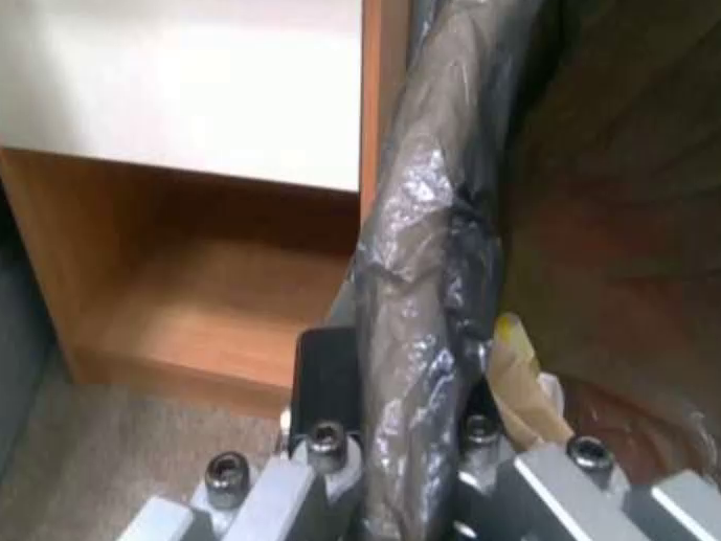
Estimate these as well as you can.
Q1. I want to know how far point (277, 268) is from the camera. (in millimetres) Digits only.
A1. 700

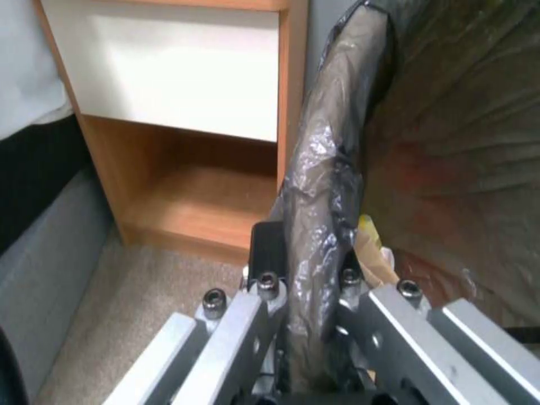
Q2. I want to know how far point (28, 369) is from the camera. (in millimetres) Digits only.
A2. 455

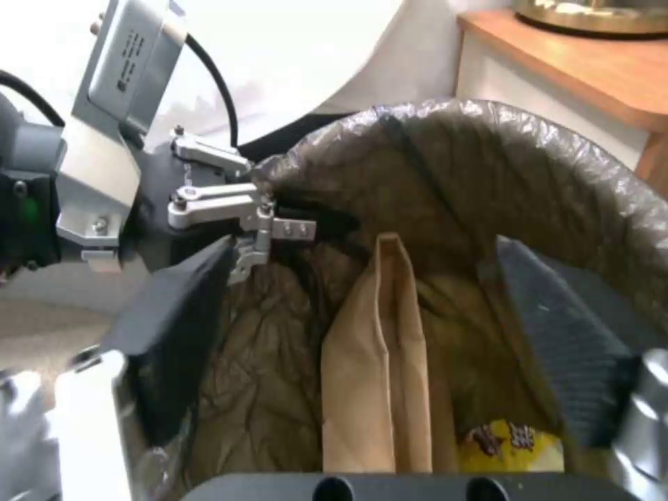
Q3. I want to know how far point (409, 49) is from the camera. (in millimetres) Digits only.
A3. 583

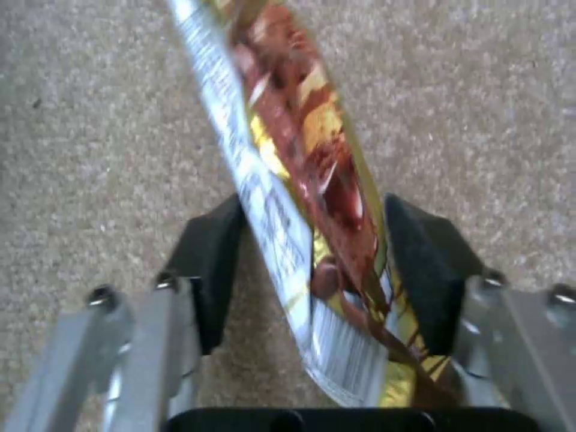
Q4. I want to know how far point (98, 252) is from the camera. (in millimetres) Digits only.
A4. 118

